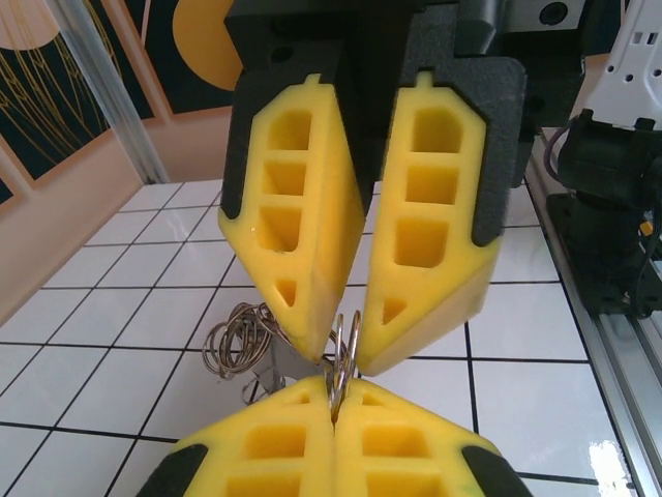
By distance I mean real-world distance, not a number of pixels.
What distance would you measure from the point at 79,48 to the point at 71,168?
0.708ft

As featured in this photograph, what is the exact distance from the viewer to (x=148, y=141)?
844mm

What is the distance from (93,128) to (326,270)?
829mm

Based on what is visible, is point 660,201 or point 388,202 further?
point 660,201

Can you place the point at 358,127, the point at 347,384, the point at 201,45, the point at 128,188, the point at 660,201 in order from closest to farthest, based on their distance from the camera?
the point at 347,384 → the point at 358,127 → the point at 660,201 → the point at 201,45 → the point at 128,188

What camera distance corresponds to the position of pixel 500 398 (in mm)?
340

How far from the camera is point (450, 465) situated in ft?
0.19

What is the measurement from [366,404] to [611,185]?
384mm

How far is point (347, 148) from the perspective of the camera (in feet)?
0.37

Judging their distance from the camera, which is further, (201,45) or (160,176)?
(160,176)

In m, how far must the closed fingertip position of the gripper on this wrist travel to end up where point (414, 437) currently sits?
0.03

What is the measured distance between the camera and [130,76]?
77.0 cm

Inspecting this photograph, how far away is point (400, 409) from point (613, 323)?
0.39 metres

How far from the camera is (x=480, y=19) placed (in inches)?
3.52

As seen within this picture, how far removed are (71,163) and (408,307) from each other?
0.80 metres

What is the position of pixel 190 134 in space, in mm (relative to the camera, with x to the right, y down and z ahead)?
(-279, -236, 823)

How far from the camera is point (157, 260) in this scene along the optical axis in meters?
0.60

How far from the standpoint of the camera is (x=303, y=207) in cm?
9.4

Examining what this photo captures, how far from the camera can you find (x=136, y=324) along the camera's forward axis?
501 millimetres

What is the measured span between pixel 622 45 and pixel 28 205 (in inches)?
30.67

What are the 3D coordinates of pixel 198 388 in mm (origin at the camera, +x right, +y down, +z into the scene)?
(-131, 138, 408)

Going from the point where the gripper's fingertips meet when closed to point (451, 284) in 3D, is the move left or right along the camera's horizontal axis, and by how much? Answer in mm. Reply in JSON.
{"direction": "right", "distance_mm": 23}

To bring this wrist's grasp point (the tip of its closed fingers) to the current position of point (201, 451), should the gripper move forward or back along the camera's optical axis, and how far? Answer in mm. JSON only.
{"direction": "back", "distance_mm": 31}

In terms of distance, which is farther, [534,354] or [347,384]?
[534,354]

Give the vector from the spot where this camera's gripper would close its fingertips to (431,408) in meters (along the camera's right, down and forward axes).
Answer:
(0.086, 0.099, 0.252)

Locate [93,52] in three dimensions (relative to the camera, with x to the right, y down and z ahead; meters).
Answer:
(-0.425, -0.358, 0.730)

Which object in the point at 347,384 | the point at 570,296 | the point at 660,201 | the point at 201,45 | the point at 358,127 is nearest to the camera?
the point at 347,384
